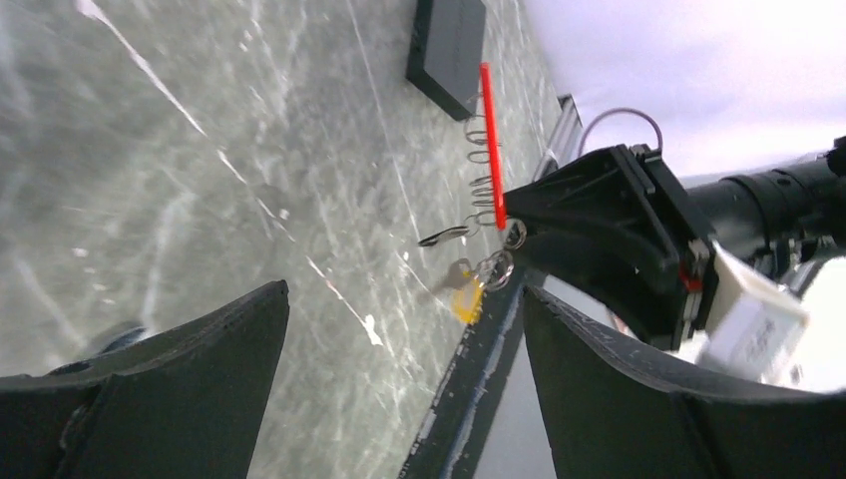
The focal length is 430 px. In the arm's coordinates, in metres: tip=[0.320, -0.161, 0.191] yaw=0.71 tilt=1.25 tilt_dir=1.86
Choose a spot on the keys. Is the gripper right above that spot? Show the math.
Keys: pixel (467, 288)
Where the gripper would land: (182, 297)
Gap right in the image ≈ 0.318 m
Gap up in the image ≈ 0.020 m
Image right, in the arm's axes = (cos(yaw), sin(yaw)) = (cos(0.71), sin(0.71)) = (0.758, 0.652)
Image up, in the arm's axes = (-sin(yaw), cos(yaw)) = (-0.652, 0.758)
Move = gap right * image right + gap up * image up = 0.318 * (0.758, 0.652) + 0.020 * (-0.652, 0.758) = (0.228, 0.222) m
Goal = tip + move = (0.320, -0.161) + (0.228, 0.222) = (0.548, 0.061) m
Length of the move = sqrt(0.228^2 + 0.222^2) = 0.318 m
Lined up (within 0.02 m)? 0.318 >= 0.02, so no
